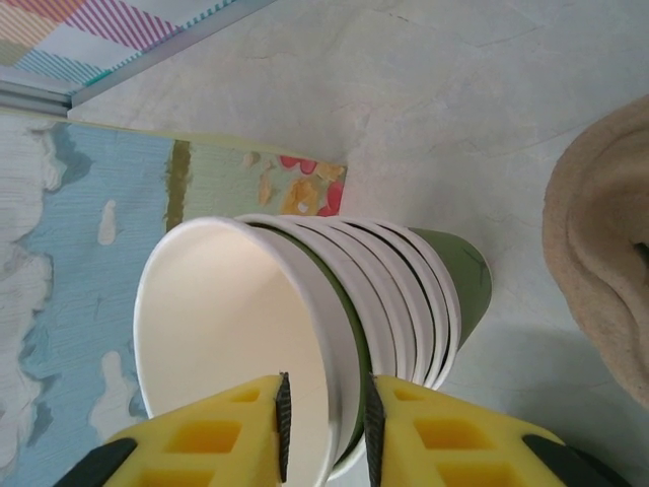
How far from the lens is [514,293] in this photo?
0.793 ft

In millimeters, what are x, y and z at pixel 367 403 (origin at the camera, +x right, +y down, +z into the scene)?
(10, 33, 83)

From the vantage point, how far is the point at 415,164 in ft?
0.905

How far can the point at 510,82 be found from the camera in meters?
0.236

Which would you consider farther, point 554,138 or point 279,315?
point 554,138

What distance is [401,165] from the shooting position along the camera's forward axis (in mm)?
282

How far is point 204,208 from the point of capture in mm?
218

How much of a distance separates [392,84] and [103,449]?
0.914 feet

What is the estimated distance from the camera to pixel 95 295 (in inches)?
7.21

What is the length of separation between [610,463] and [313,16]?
0.362 m

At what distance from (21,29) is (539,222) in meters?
0.555

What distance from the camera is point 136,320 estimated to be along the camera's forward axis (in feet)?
0.459

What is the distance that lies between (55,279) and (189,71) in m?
0.326

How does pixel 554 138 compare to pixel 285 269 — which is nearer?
pixel 285 269

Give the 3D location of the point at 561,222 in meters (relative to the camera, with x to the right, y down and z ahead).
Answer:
(0.075, -0.007, 0.123)

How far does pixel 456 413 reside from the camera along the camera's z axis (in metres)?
0.070

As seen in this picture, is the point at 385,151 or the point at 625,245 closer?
the point at 625,245

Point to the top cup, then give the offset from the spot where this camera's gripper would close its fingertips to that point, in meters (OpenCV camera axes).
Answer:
(233, 335), offset (-0.034, -0.001, 0.059)
